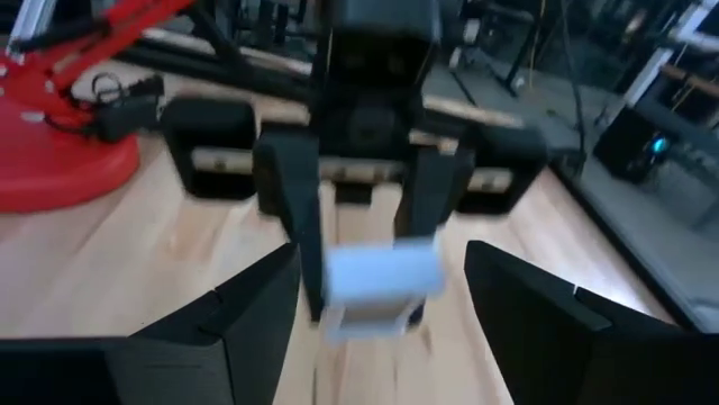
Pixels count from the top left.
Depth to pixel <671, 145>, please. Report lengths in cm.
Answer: Maybe 272.3 cm.
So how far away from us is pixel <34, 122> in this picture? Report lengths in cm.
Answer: Looks like 31.5 cm.
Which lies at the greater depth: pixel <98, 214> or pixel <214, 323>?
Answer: It would be pixel <98, 214>.
